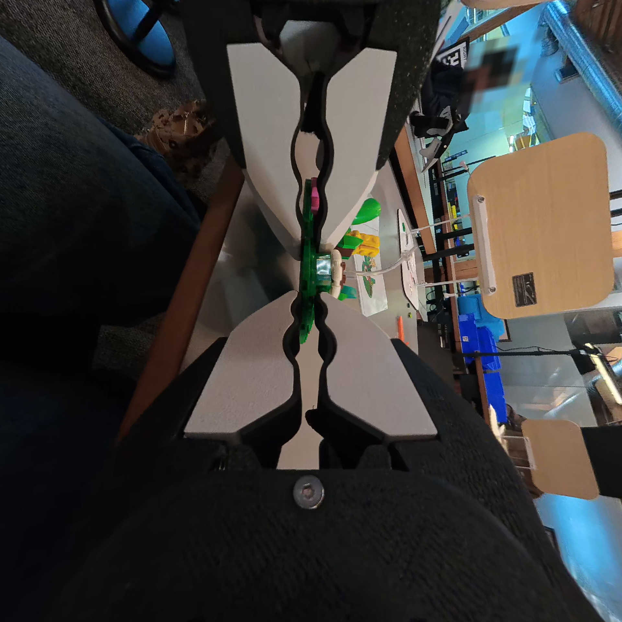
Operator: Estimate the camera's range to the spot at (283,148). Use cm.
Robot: Approx. 11.4 centimeters
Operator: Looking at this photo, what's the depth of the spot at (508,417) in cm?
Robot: Approx. 203.0 centimeters
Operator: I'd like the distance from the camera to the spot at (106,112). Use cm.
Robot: Approx. 76.4 centimeters
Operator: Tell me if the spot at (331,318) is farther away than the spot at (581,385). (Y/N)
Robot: N
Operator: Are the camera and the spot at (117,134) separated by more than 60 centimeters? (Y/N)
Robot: N
